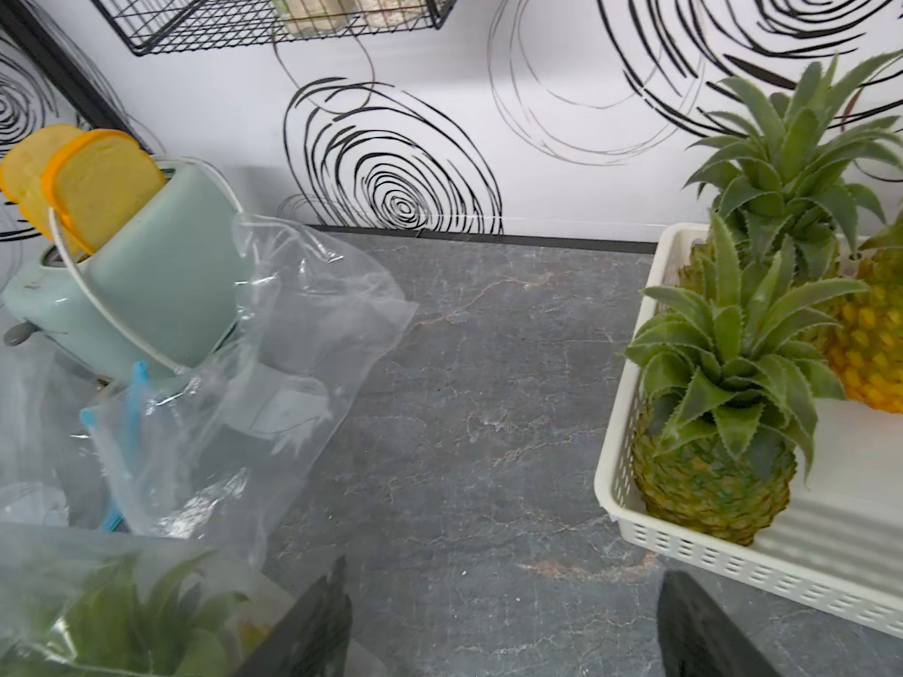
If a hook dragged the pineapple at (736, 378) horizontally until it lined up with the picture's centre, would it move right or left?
left
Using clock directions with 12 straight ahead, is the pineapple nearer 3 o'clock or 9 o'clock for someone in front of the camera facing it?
9 o'clock
